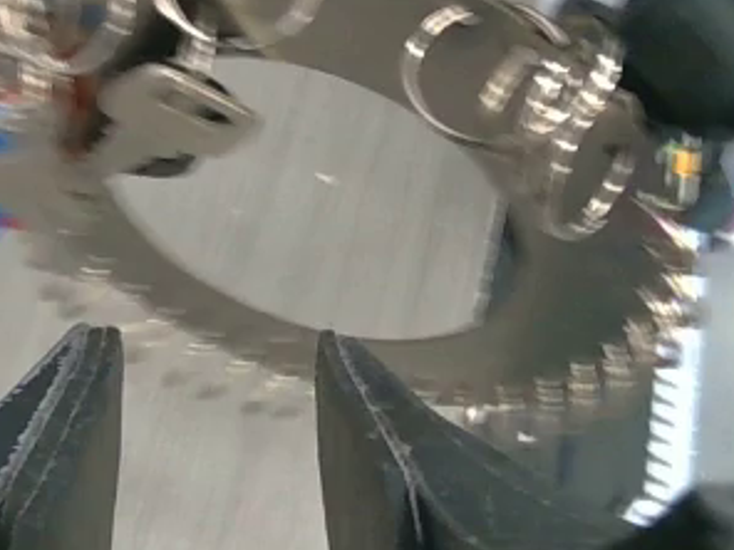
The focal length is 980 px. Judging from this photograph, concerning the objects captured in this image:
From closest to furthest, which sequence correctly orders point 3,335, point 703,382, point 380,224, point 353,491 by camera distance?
1. point 353,491
2. point 3,335
3. point 380,224
4. point 703,382

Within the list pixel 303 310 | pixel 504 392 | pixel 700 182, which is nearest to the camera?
pixel 504 392

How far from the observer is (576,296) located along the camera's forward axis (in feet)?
0.602

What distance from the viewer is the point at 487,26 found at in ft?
0.461

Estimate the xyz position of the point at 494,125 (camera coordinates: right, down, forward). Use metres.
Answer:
(0.019, -0.023, 0.150)

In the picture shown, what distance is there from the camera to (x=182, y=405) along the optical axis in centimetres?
42.4

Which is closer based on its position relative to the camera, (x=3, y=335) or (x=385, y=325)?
(x=3, y=335)

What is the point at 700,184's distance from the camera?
23.73 inches

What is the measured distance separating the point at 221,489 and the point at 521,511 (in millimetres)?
353

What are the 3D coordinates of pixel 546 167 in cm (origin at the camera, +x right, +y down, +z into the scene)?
(2.7, -1.7, 15.5)

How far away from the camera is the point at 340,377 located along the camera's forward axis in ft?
0.404

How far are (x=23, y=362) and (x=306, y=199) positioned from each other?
6.44 inches

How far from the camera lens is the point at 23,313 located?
1.339 ft

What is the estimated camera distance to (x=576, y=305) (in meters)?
0.185

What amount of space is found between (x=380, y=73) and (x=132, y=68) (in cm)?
3.9

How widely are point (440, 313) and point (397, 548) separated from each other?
41.5cm

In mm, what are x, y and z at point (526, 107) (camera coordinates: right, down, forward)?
(23, -25, 147)

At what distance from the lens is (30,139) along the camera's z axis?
6.52 inches

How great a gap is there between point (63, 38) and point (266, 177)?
13.20 inches

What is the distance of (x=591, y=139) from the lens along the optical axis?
15.3 centimetres

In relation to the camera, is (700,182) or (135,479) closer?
(135,479)

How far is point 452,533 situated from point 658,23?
432 millimetres

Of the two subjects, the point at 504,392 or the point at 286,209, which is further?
the point at 286,209
